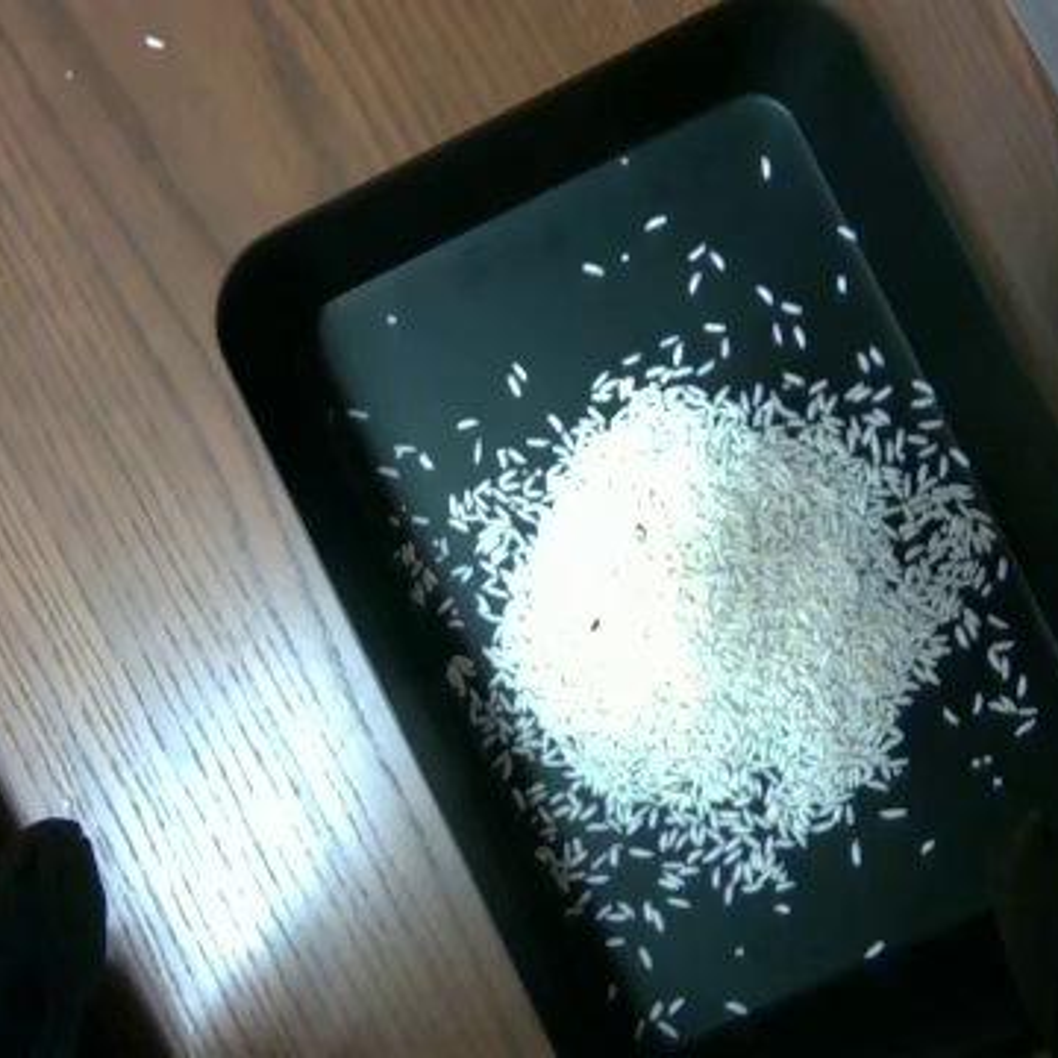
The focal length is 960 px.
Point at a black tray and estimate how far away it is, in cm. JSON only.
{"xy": [412, 289], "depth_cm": 28.7}
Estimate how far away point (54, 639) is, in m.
0.297
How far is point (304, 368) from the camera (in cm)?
28.7
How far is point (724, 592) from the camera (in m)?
0.281
